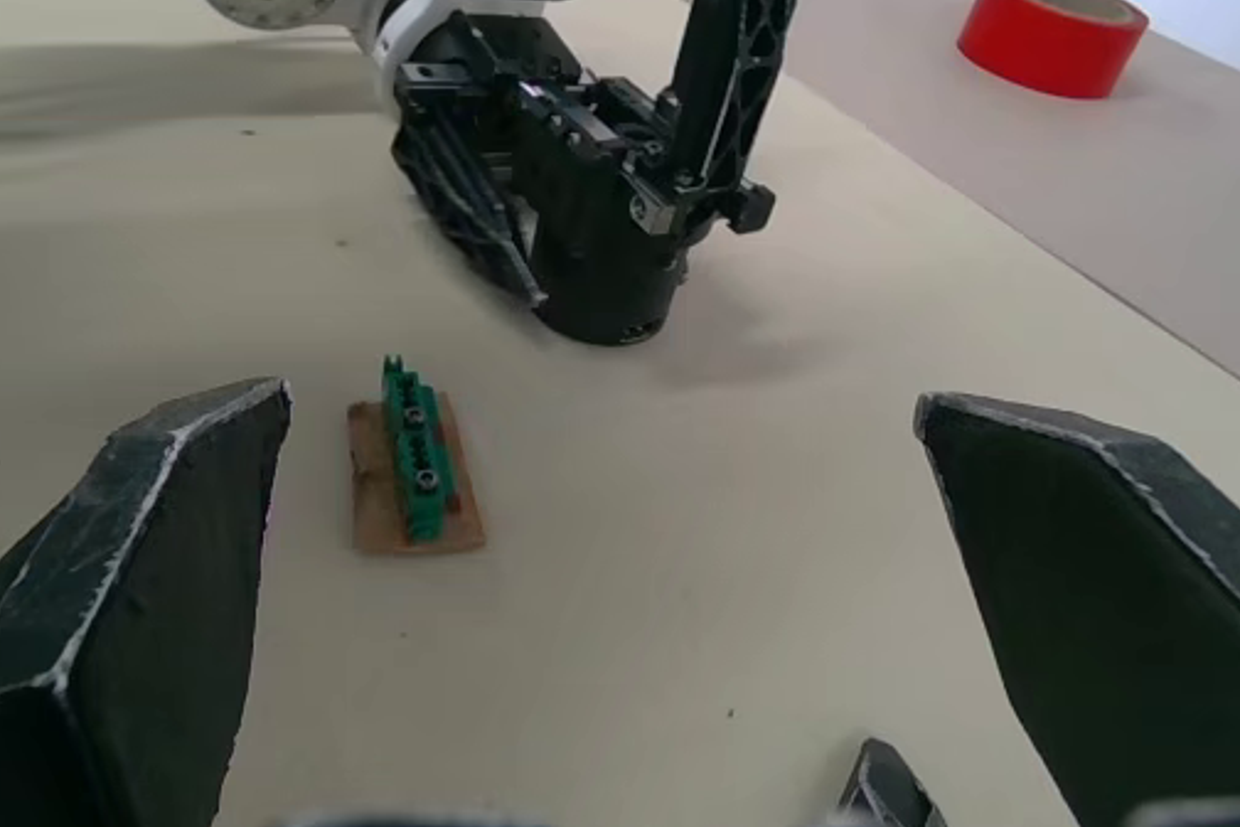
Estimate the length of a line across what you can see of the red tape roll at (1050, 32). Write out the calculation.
Real size ≈ 9.2 cm
Edge pixels: (975, 3), (1126, 63)
Size in the image = √((1126 - 975)² + (63 - 3)²) = 162 px
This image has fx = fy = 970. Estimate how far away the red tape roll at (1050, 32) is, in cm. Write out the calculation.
Distance = focal length × real size / size in the image = 970 × 9.2 / 162 = 55.1 cm
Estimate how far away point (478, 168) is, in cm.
29.8
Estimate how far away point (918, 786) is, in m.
0.189
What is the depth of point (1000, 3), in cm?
56.5
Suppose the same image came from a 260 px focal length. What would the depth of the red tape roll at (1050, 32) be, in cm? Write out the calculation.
Distance = focal length × real size / size in the image = 260 × 9.2 / 162 = 14.8 cm
